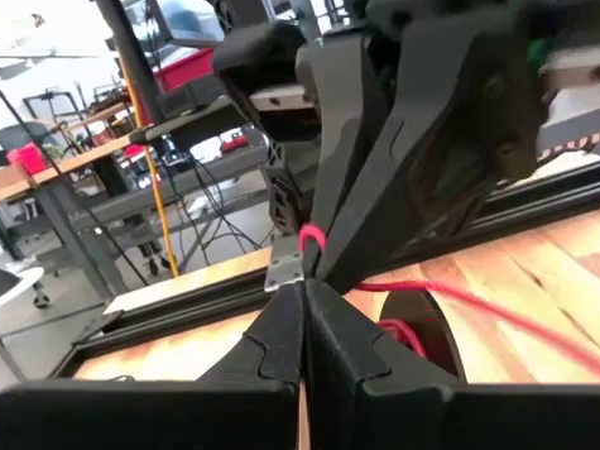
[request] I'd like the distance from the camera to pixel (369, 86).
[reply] About 13.3 centimeters
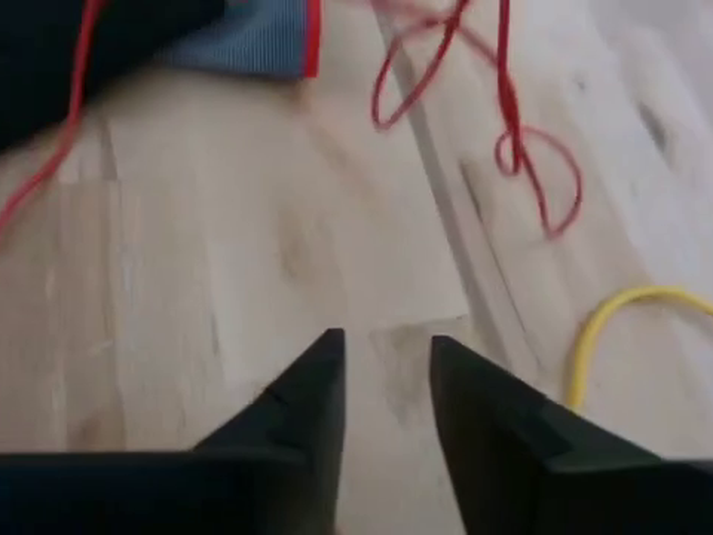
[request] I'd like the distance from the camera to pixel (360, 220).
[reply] About 18.0 centimeters
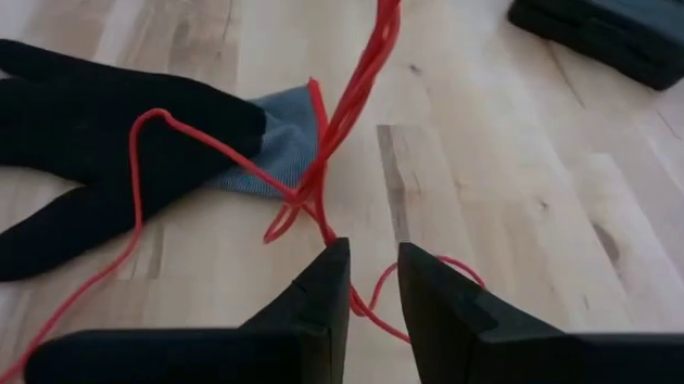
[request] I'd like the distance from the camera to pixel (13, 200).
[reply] About 16.5 centimeters
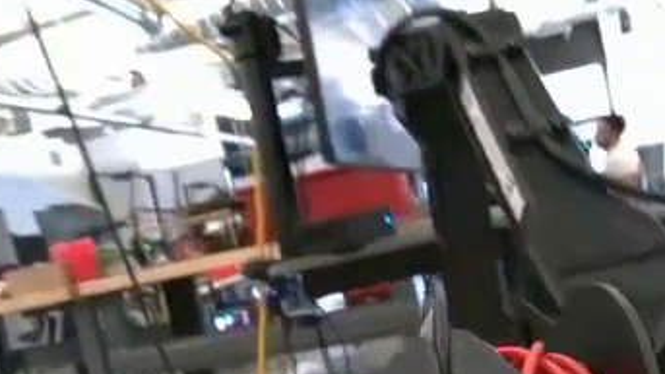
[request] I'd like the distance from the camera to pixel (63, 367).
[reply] About 324.0 centimeters
